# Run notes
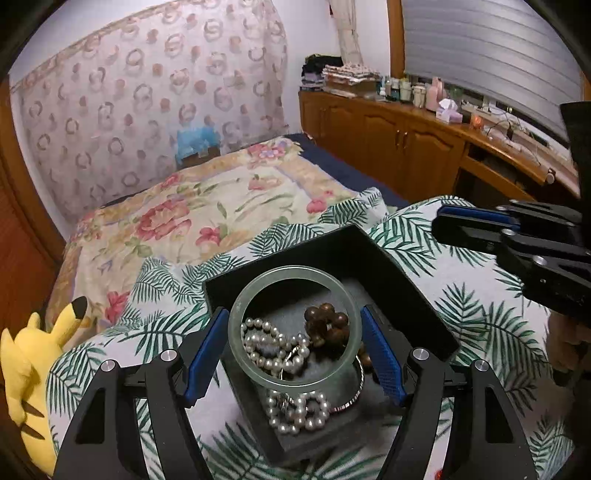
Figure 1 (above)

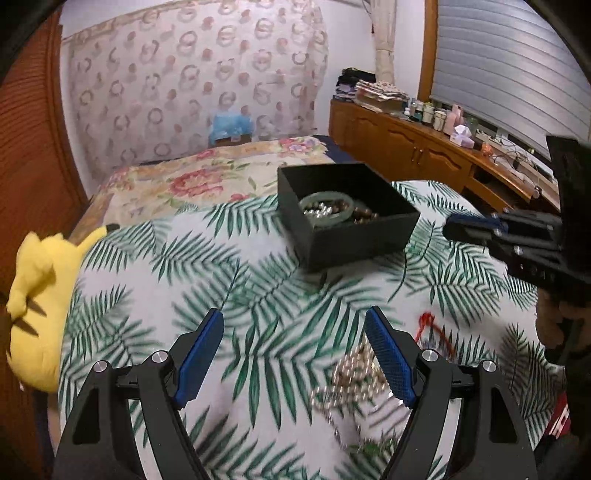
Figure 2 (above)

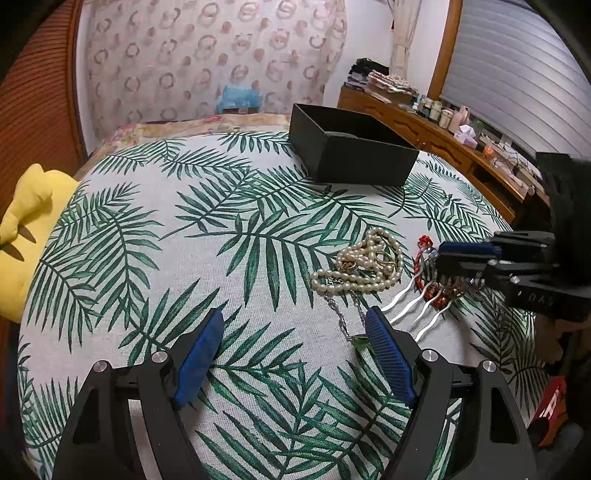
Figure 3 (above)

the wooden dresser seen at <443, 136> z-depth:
104.6 cm
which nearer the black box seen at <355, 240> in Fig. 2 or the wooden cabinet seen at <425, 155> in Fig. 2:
the black box
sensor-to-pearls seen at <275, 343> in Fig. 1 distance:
15.7 cm
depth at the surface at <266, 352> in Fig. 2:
16.7 cm
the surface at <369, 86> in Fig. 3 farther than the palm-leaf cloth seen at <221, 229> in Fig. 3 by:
133.7 cm
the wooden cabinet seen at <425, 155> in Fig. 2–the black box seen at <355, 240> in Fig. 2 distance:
137.0 cm
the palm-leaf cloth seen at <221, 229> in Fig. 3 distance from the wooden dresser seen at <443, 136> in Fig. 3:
147.4 cm
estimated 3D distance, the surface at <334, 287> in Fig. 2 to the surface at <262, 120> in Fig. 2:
201.6 cm
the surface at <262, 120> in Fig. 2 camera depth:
179.1 cm
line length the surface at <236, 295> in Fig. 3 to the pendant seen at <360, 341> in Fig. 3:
8.1 cm
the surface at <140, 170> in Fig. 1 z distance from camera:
145.1 cm
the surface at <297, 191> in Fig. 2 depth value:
29.3 cm
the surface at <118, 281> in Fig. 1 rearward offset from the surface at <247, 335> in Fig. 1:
42.2 cm
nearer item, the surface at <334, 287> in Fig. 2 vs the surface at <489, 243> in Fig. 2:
the surface at <489, 243> in Fig. 2
